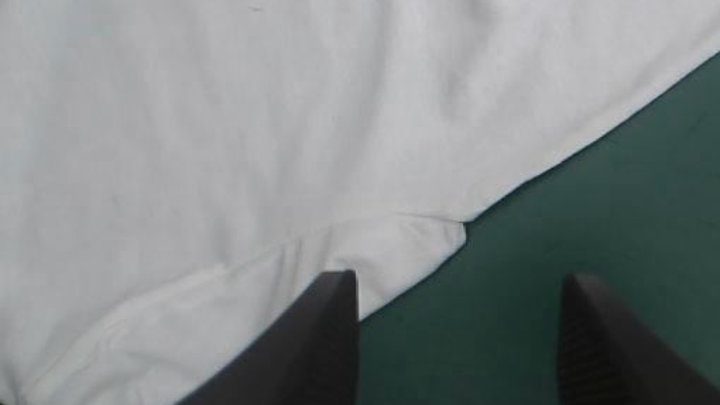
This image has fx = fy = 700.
[request] How far is the white T-shirt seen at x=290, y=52 laterally from where the fingertips are? Reply in plain English.
[reply] Roughly 81 mm to the left.
[request] How far should I advance the hand so its fingertips are level with the white T-shirt? Reply in plain English.
[reply] Around 232 mm to go.
